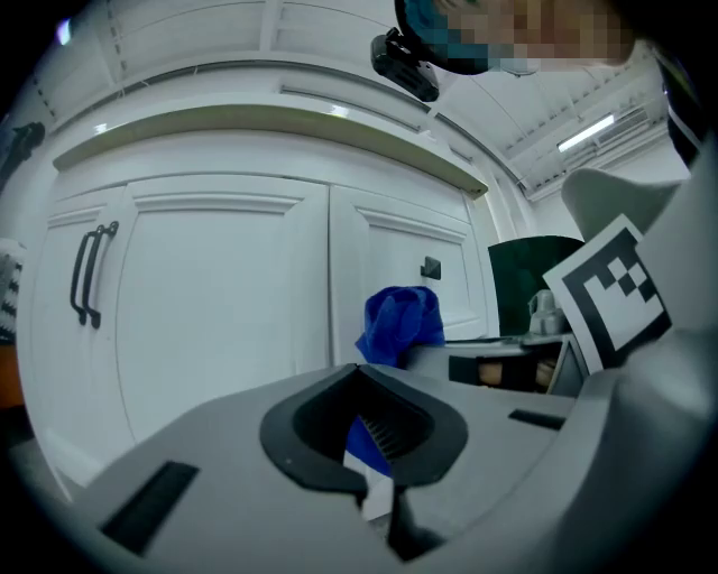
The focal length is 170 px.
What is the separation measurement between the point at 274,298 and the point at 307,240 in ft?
0.23

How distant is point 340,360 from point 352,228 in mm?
148

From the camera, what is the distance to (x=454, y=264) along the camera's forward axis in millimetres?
262

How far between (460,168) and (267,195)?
0.35 metres

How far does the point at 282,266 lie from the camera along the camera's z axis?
16.1 cm

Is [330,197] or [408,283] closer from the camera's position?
[330,197]

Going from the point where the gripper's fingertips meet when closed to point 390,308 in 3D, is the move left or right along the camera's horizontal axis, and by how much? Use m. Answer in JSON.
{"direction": "right", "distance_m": 0.019}

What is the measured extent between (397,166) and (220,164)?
26.6 centimetres

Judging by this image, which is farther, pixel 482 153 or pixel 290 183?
pixel 482 153

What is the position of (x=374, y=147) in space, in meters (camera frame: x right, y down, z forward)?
(0.029, -0.221, 0.230)

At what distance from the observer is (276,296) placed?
15.5cm

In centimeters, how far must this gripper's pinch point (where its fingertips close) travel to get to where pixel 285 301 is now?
9.7

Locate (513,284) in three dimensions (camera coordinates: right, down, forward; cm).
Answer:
(54.0, 0.4, 45.9)

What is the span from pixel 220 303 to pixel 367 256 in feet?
0.54

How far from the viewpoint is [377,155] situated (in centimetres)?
24.1

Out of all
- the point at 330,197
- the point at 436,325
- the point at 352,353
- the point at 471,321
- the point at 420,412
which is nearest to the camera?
the point at 420,412

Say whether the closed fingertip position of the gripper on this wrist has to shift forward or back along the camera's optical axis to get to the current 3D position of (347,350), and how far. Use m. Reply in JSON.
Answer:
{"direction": "forward", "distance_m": 0.056}

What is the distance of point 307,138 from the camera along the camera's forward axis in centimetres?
19.9

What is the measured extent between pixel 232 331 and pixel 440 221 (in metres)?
0.32

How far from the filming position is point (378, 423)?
80 millimetres

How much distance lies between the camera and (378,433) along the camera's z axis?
80mm

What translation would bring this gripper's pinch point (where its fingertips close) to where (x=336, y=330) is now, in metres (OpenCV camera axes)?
(-0.029, -0.006, 0.056)

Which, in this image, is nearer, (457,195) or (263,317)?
(263,317)

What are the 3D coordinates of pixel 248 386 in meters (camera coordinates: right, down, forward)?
(-0.102, 0.098, 0.129)

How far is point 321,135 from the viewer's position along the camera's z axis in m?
0.20

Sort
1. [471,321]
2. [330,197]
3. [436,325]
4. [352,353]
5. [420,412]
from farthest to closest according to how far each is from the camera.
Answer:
[471,321] → [330,197] → [352,353] → [436,325] → [420,412]

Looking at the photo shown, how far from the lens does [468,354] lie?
0.10 meters
